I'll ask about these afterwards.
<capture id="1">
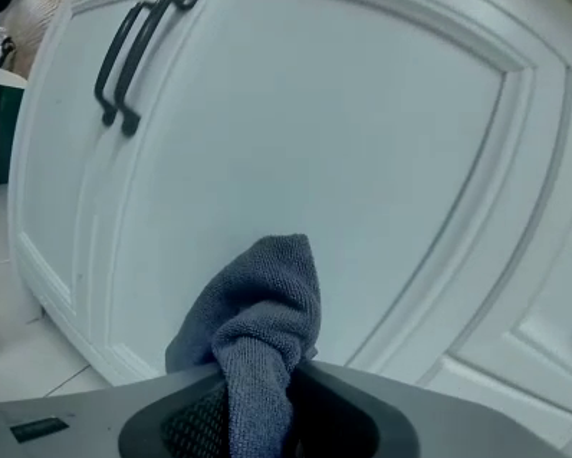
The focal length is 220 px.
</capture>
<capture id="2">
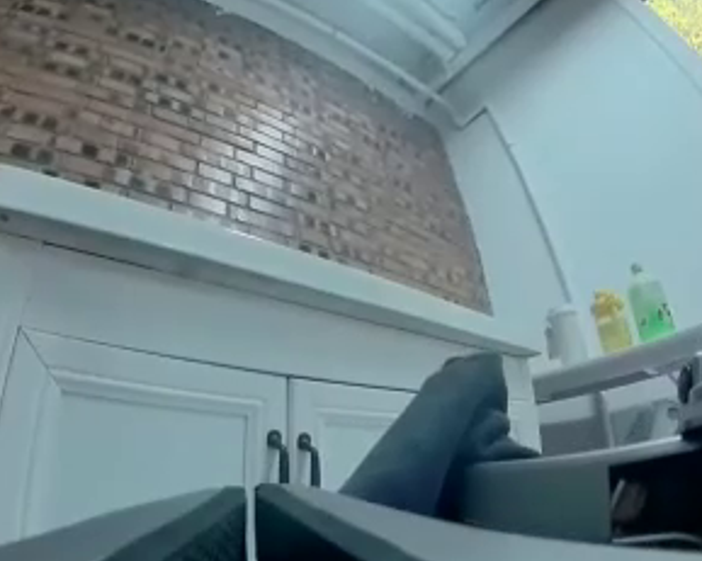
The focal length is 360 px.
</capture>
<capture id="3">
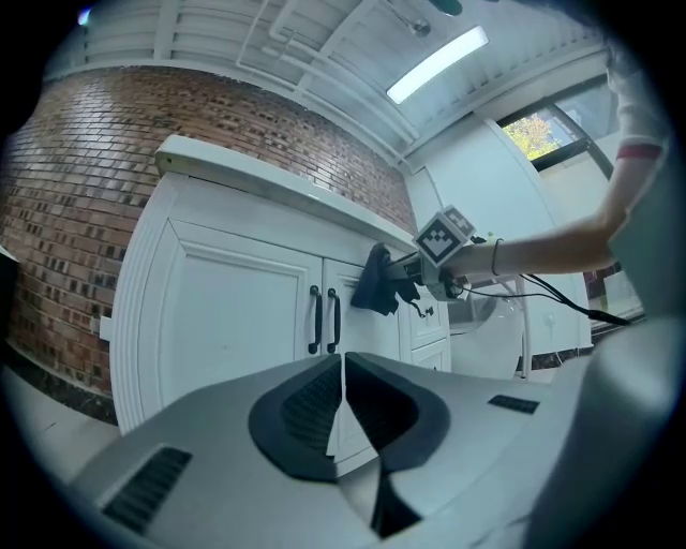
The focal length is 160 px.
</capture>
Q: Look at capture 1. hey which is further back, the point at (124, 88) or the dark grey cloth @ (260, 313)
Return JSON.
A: {"estimate": "point at (124, 88)"}
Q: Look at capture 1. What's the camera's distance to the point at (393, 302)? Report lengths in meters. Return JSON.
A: {"estimate_m": 0.119}
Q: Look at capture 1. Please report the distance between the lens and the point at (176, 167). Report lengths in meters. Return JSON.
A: {"estimate_m": 0.140}
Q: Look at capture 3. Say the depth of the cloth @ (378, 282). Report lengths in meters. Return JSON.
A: {"estimate_m": 0.349}
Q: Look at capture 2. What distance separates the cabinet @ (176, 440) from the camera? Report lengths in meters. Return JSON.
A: {"estimate_m": 0.309}
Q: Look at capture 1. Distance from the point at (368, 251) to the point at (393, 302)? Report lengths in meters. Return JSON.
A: {"estimate_m": 0.035}
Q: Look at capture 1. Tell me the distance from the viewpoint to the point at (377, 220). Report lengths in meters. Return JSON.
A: {"estimate_m": 0.117}
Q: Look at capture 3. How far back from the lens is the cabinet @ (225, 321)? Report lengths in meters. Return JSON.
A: {"estimate_m": 0.209}
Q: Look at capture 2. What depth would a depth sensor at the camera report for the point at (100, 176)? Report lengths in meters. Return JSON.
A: {"estimate_m": 0.829}
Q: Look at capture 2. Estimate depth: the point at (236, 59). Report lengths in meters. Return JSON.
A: {"estimate_m": 1.452}
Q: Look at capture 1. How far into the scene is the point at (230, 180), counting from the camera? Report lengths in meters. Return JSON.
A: {"estimate_m": 0.133}
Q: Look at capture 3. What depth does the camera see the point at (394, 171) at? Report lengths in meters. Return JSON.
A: {"estimate_m": 2.031}
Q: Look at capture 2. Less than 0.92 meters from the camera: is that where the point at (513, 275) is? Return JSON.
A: {"estimate": false}
